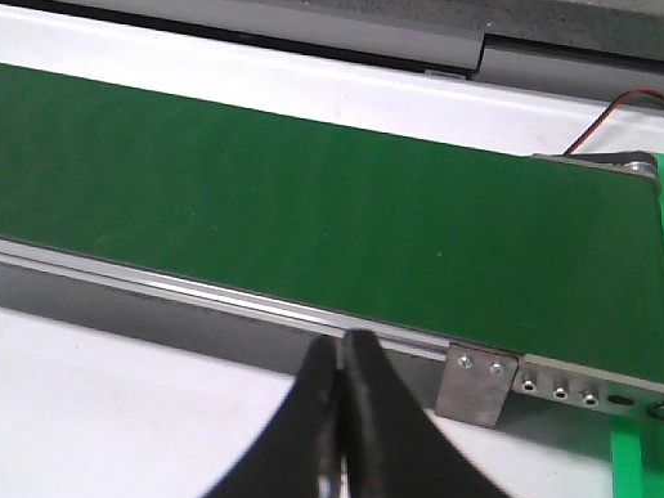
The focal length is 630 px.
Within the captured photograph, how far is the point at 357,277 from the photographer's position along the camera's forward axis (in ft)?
1.099

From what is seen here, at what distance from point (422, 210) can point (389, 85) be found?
0.237m

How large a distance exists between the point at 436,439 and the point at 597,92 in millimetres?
554

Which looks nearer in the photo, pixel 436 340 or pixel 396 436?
pixel 396 436

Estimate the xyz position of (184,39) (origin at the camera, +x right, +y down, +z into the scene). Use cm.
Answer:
(-14.4, -20.5, 61.1)

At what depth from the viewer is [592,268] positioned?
342 millimetres

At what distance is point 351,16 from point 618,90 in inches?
9.64

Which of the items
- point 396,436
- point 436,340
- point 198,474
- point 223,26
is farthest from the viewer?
point 223,26

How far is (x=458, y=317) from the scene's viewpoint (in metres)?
0.320

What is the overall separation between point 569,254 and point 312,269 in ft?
0.465

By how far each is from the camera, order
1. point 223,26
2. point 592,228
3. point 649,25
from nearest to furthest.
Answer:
point 592,228 → point 649,25 → point 223,26

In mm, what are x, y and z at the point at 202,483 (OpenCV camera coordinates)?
(-66, 119, 333)

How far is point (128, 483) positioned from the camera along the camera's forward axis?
0.332 m

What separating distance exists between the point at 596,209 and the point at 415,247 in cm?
11.4

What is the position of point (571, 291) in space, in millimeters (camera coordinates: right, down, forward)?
(125, 22, 332)

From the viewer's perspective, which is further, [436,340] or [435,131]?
[435,131]

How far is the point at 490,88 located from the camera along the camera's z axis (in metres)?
0.569

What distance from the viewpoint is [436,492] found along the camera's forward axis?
0.224ft

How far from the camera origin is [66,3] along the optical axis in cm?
62.6

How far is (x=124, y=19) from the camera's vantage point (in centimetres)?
62.5

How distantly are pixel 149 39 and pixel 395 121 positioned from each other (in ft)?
0.857

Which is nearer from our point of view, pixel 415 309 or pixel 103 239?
pixel 415 309

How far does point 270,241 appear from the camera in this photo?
0.349 metres
